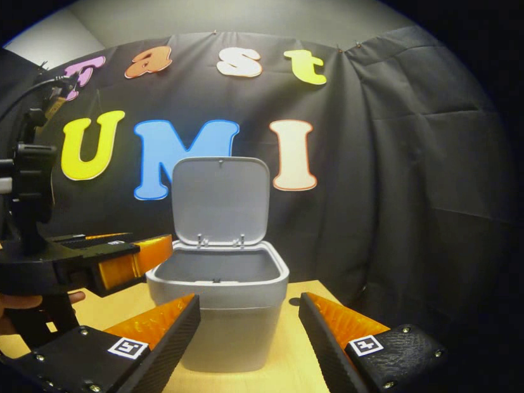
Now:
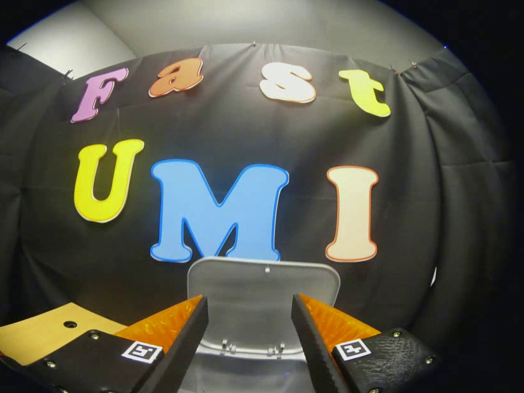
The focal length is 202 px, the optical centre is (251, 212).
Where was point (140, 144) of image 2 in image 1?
[121, 113]
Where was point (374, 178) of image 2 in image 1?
[309, 128]
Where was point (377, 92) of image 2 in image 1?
[316, 66]
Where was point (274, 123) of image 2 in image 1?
[227, 93]
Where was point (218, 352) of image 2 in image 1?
[195, 247]
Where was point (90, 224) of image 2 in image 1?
[78, 183]
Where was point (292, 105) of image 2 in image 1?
[242, 79]
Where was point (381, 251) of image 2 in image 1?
[322, 184]
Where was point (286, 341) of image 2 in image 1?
[245, 232]
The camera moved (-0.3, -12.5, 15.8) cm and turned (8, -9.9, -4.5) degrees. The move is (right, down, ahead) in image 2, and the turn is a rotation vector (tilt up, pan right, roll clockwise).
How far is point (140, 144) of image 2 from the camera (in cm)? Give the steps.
Same point in image 1: (121, 113)
Lens distortion: too large to triangulate
Depth by eye ≈ 50.7 cm
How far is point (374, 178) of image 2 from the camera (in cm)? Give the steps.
Same point in image 1: (309, 128)
Lens distortion: too large to triangulate
Depth by eye ≈ 49.4 cm
